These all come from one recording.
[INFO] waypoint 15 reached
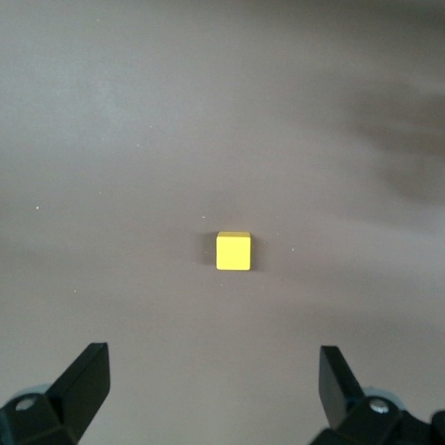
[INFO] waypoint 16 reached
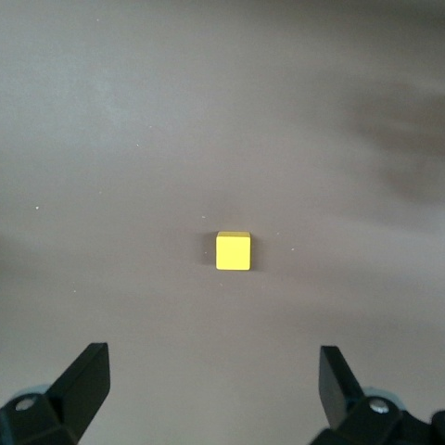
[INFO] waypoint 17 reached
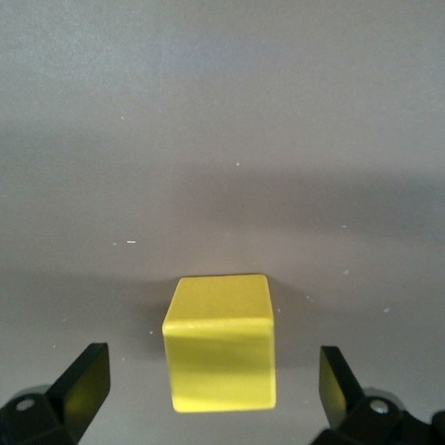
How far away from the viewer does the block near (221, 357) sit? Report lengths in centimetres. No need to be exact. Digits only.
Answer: 16
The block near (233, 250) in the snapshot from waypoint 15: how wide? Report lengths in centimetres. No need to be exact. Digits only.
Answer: 5
